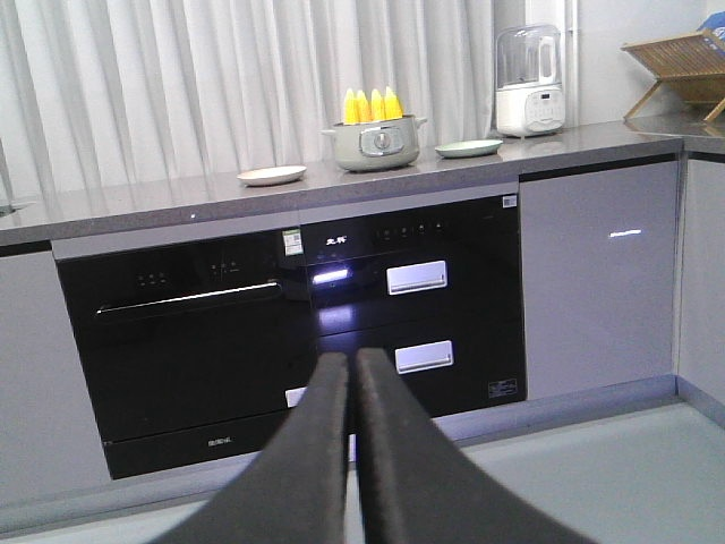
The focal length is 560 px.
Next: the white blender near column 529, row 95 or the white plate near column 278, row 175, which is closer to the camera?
white plate
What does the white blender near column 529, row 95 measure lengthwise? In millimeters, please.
358
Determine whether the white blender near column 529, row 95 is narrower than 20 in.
Yes.
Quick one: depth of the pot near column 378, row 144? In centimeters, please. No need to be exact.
149
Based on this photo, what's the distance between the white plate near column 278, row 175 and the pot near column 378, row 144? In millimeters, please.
278
